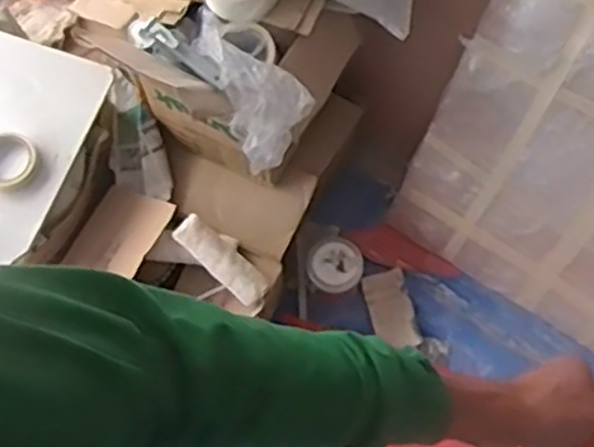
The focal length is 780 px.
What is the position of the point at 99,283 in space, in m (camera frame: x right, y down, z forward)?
(-0.105, 0.032, 0.418)

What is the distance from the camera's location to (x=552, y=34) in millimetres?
1138

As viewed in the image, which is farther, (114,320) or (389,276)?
(389,276)

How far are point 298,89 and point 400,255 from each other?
60.5 cm

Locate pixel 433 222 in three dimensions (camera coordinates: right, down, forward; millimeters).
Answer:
(270, -1, 1541)

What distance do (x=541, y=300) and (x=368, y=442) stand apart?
1.104 meters

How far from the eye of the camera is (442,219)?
1520mm

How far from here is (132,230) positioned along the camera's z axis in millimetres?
1343

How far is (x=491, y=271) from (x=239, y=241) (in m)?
0.523

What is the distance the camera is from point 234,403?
448mm

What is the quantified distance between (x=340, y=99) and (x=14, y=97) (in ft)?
1.894

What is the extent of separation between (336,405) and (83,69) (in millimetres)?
1028

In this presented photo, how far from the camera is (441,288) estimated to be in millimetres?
1585

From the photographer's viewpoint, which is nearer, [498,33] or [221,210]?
[498,33]

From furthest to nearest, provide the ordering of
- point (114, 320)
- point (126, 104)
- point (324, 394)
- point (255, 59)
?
point (126, 104)
point (255, 59)
point (324, 394)
point (114, 320)

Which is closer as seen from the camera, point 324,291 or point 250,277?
point 250,277

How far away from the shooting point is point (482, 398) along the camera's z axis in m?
0.532

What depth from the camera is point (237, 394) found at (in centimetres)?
44.8

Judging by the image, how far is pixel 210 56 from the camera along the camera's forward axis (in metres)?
1.141

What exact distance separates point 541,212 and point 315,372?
101.2cm

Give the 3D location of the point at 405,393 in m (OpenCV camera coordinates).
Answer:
(0.069, 0.107, 0.496)

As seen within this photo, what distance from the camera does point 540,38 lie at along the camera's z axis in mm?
1154

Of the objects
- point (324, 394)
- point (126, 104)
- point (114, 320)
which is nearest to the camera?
point (114, 320)
